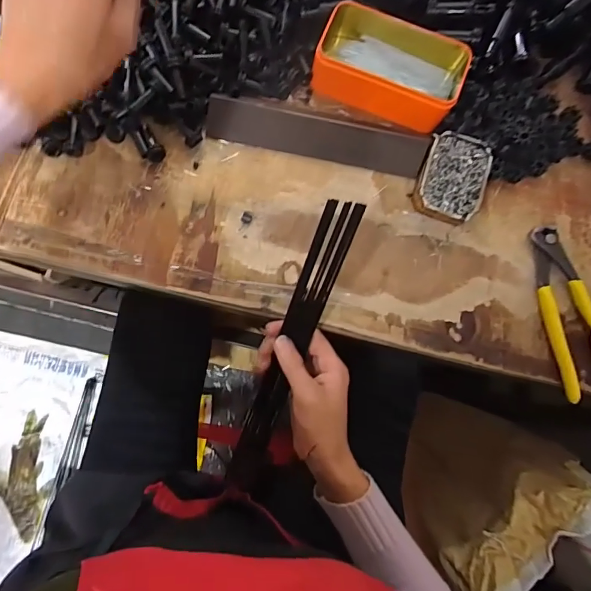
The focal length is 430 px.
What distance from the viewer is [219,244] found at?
16.07 inches

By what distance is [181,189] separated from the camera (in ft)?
1.352

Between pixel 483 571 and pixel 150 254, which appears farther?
pixel 483 571

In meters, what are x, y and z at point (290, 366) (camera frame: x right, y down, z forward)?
(-0.006, 0.064, 0.389)

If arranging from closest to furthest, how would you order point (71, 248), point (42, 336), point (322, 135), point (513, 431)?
1. point (71, 248)
2. point (322, 135)
3. point (513, 431)
4. point (42, 336)

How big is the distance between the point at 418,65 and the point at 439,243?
0.630ft

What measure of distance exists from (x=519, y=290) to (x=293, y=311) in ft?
0.748

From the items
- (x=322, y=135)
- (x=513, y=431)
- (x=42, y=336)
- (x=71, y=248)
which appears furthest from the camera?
(x=42, y=336)

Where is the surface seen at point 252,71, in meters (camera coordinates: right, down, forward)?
(-0.045, -0.231, 0.432)

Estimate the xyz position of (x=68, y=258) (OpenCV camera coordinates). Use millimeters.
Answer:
(-213, -35, 383)

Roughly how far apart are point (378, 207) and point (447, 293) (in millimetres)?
108

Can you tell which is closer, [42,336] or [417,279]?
[417,279]

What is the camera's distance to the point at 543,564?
17.04 inches

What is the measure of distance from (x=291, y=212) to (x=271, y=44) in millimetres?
180

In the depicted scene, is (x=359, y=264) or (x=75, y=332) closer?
(x=359, y=264)

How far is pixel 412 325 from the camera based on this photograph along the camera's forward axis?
41.6 cm

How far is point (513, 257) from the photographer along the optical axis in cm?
43.9

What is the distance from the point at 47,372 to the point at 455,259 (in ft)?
3.265

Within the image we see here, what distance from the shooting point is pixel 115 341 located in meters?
0.488

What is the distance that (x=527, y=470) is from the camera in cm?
51.9

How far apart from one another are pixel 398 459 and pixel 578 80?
46.2 centimetres

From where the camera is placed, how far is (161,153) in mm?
404

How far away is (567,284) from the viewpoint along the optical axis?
0.435 meters
